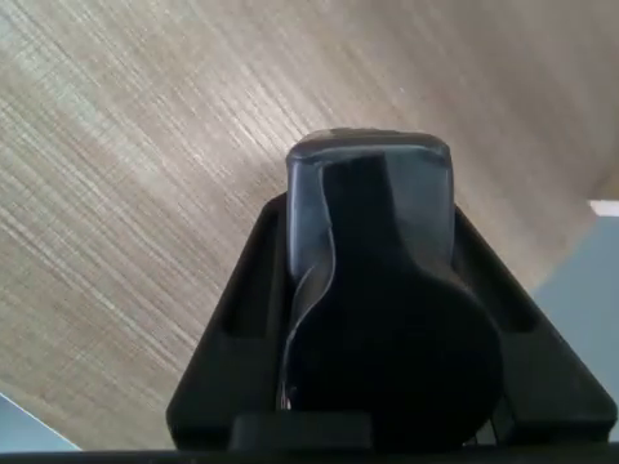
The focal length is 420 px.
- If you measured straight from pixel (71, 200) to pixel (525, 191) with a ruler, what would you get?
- Approx. 28.7 cm
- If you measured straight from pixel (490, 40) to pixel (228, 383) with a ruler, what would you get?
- Approx. 28.7 cm
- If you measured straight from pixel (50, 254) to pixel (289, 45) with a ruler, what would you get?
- Approx. 16.2 cm
